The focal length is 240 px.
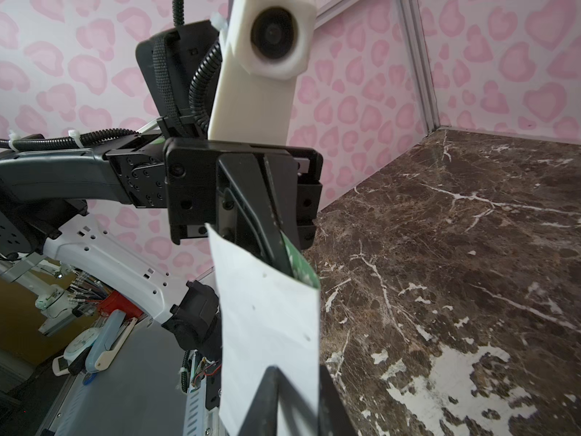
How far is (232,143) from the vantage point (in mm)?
148

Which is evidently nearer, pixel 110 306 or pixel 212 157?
pixel 212 157

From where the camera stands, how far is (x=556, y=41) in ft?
1.365

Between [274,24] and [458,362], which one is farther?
[458,362]

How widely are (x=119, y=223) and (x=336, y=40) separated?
2.396ft

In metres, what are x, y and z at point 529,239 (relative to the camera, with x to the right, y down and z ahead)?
(0.352, 0.029, 0.352)

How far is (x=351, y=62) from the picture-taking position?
661mm

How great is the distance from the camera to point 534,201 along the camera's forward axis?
1.284 ft

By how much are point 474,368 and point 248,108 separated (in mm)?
353

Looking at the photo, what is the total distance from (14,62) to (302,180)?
70.8cm

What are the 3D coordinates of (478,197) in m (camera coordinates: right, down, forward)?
(0.354, -0.036, 0.453)

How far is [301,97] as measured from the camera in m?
0.665

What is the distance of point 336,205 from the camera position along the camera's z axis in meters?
0.679

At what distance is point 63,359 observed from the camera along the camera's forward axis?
72.5cm

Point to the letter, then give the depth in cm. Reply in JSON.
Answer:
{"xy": [268, 321], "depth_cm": 8.7}

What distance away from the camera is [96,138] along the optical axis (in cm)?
26.2

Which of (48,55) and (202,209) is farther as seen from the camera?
(48,55)

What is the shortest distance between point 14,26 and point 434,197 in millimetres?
898
